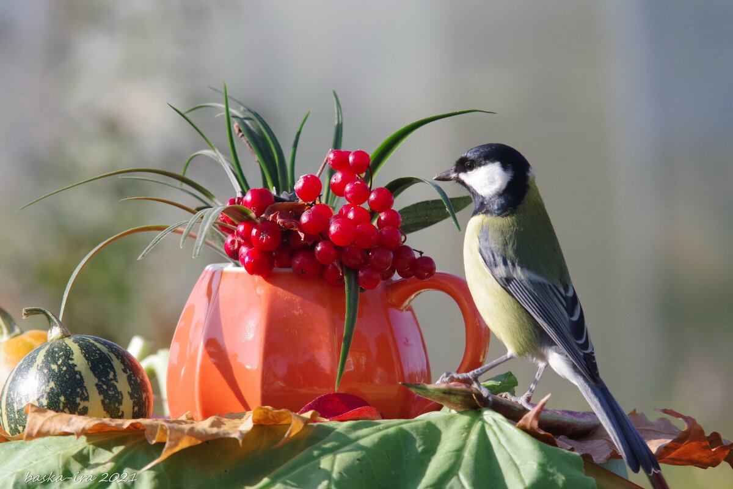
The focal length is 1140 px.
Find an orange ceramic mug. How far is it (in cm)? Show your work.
Location: (303, 343)
Edges: (171, 349), (488, 334)
Apparent span = sqrt((488 - 171)**2 + (349 - 334)**2) = 317 px
Actual span ~ 12.2 cm
Depth = focal length * actual span / apparent span = 1140 * 12.2 / 317 = 43.9 cm
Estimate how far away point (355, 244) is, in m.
0.43
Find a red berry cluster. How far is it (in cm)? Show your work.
Location: (329, 230)
Edges: (220, 227), (435, 262)
Apparent span = sqrt((435 - 220)**2 + (262 - 227)**2) = 218 px
Actual span ~ 8.2 cm
Depth = focal length * actual span / apparent span = 1140 * 8.2 / 218 = 42.9 cm
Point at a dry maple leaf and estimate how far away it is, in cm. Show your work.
Location: (168, 428)
Edges: (27, 428), (317, 415)
Apparent span = sqrt((317 - 27)**2 + (428 - 415)**2) = 290 px
Actual span ~ 9.7 cm
Depth = focal length * actual span / apparent span = 1140 * 9.7 / 290 = 38.1 cm
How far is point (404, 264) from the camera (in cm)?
44.1
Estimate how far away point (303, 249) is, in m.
0.44
